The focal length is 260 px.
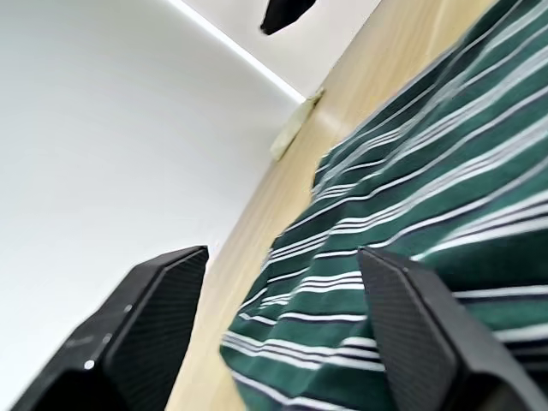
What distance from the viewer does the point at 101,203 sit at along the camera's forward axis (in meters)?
0.619

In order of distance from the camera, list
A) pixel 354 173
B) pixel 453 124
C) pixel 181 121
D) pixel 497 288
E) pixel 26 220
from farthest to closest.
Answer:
pixel 181 121
pixel 26 220
pixel 354 173
pixel 453 124
pixel 497 288

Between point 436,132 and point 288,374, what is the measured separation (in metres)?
0.156

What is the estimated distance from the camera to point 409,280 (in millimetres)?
67

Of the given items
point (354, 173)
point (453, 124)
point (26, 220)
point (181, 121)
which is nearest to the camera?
point (453, 124)

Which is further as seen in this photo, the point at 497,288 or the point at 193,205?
the point at 193,205

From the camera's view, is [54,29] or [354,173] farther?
[54,29]

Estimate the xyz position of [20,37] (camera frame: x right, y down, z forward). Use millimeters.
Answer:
(-642, -463, 624)

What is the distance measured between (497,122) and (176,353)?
15.3cm

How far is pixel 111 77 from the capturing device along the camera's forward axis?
707mm

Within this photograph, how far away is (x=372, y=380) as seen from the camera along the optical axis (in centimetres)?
9.3

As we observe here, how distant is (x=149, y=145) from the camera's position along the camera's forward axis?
704 millimetres

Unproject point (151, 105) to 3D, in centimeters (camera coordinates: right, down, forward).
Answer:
(-35.6, -33.0, 73.6)

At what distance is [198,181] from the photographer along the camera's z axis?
740 mm

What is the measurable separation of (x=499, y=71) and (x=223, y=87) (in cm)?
86.5

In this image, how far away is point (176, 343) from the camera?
0.249ft

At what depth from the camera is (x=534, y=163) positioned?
0.283 feet

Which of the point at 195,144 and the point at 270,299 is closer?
the point at 270,299

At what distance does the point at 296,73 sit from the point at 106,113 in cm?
62.4

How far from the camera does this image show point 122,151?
669mm

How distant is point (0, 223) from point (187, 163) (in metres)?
0.415

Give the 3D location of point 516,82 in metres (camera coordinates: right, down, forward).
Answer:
(0.105, -0.061, 0.112)

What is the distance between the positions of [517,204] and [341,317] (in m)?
0.087
